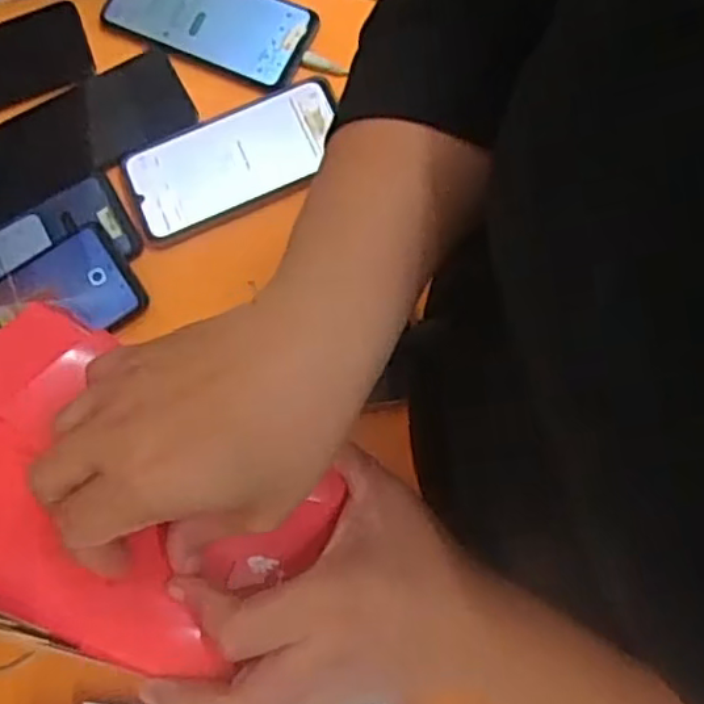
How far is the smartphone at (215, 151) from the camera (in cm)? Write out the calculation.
Opposite edges: (133, 204), (334, 115)
Real size across the view ~ 16.6 cm
Size in the image = sqrt((334 - 133)**2 + (204 - 115)**2) = 220 px
Focal length ~ 760 px
Distance = focal length * real size / size in the image = 760 * 16.6 / 220 = 57.3 cm
